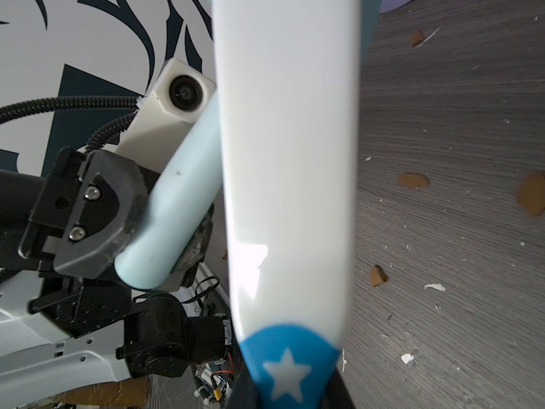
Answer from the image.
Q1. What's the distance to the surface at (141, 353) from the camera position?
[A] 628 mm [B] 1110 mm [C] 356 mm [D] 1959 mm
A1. [C]

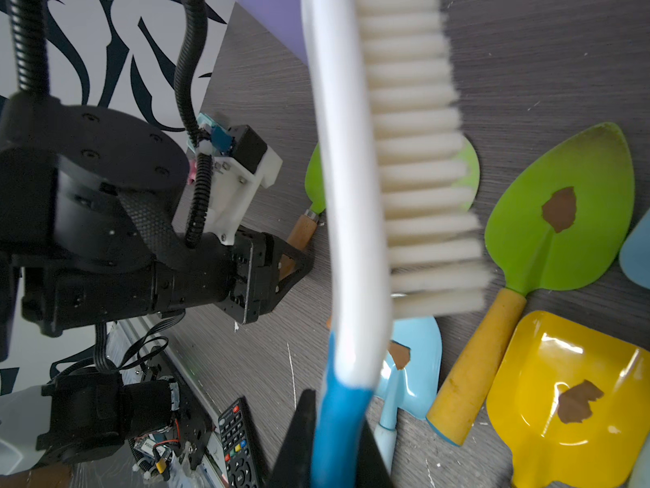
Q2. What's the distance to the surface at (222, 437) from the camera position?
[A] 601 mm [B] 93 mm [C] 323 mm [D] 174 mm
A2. [C]

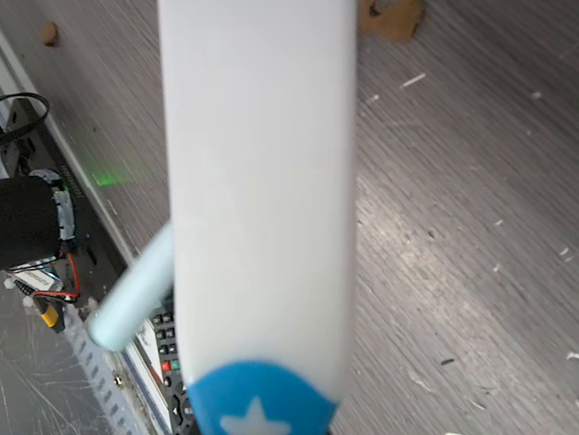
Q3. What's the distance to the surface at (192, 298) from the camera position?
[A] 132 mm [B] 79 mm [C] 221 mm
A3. [B]

